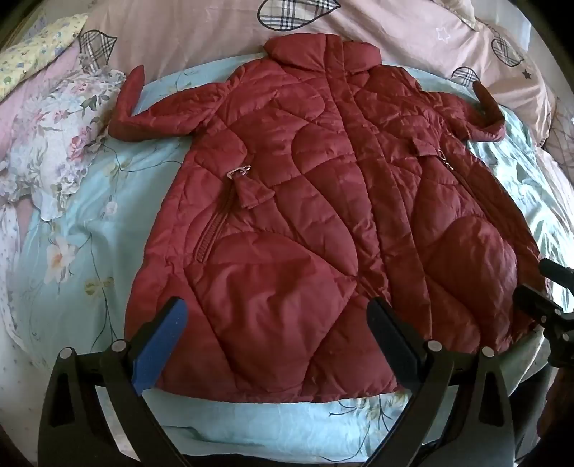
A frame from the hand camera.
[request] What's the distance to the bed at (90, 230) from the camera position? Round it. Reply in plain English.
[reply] 25 centimetres.
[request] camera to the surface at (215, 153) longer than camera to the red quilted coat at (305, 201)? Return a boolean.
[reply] True
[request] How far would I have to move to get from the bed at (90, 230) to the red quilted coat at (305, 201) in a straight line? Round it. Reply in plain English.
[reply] Just about 32 centimetres.
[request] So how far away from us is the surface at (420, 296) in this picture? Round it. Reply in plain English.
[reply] That's 17 centimetres.
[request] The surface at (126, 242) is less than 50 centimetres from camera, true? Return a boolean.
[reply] True
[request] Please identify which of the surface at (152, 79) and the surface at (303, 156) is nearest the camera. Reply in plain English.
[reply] The surface at (303, 156), it seems.
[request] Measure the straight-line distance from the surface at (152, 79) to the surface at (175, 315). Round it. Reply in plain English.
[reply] It's about 66 centimetres.
